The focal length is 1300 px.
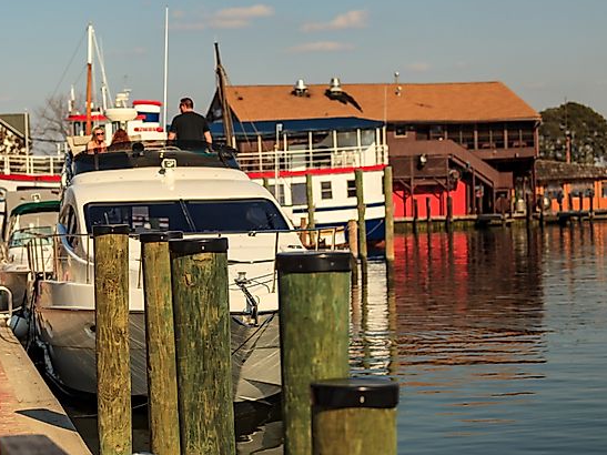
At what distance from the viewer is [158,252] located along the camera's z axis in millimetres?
11720

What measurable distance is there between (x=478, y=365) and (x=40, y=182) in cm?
2881

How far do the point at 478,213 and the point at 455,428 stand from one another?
204ft

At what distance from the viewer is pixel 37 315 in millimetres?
19176

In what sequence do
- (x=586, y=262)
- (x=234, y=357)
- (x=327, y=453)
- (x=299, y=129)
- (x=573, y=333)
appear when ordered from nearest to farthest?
(x=327, y=453) → (x=234, y=357) → (x=573, y=333) → (x=586, y=262) → (x=299, y=129)

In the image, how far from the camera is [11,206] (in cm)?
4060

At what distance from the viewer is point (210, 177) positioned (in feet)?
63.2

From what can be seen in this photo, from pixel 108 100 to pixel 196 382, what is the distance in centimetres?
2581

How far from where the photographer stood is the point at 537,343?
23.6 metres

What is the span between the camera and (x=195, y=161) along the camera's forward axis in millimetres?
19790

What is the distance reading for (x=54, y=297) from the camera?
16.9m

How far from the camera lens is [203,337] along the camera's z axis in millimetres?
10130

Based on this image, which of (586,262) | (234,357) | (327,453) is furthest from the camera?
(586,262)

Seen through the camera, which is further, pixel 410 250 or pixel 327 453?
pixel 410 250

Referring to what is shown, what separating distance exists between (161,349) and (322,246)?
31.3ft

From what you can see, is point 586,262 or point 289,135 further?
point 289,135

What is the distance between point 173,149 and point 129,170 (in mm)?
949

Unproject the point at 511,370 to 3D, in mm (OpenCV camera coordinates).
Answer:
(3234, 2223, 20526)

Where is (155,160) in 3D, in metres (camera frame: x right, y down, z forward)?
(-2.23, -1.01, 19.59)

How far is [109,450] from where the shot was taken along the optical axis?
41.2 feet

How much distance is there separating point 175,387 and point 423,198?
65.8 m

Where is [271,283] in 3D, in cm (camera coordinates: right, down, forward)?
(-38, 67, 1555)
